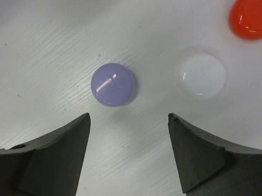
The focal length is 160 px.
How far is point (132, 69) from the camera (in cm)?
18.7
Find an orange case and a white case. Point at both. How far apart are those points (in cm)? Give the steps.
Orange case: pixel (246, 18), depth ≈ 15.3 cm
White case: pixel (202, 76), depth ≈ 15.9 cm
Gap across the image ≈ 6.8 cm
Depth gap = 15.9 - 15.3 = 0.6 cm
Distance = sqrt(gap across the image^2 + depth gap^2) = sqrt(6.8^2 + 0.6^2) = 6.8 cm
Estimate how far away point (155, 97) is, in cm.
18.6
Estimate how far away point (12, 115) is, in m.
0.210
